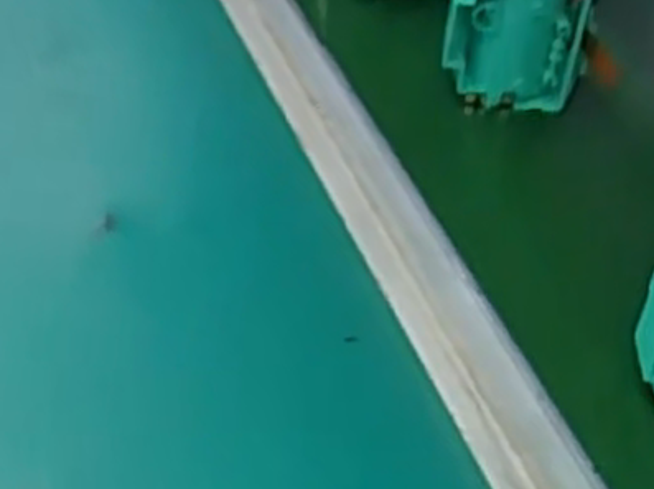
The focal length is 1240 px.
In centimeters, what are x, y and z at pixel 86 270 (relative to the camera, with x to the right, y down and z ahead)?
(-9.9, 1.1, 51.1)

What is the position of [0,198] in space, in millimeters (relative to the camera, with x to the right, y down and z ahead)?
(-138, -20, 524)

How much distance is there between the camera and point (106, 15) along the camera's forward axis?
623mm

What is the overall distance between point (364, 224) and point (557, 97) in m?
0.154

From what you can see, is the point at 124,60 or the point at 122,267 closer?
the point at 122,267

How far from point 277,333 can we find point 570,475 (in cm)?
12.5

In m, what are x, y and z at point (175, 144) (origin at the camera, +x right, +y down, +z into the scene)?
(-0.067, -0.044, 0.547)

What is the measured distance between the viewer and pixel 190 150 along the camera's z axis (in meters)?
0.543

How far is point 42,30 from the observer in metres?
0.612

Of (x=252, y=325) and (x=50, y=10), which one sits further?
(x=50, y=10)

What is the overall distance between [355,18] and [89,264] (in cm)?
29.2

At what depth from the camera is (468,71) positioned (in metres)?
0.622

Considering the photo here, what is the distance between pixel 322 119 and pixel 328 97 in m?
0.023

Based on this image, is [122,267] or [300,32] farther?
[300,32]

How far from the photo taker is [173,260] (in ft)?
1.683

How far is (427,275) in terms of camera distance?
51.4 cm

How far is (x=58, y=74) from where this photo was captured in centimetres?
58.2

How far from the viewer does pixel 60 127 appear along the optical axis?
553mm

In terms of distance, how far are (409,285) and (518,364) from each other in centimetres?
5.4

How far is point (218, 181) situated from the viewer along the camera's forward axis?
532mm

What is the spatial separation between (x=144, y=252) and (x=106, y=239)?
0.059 ft
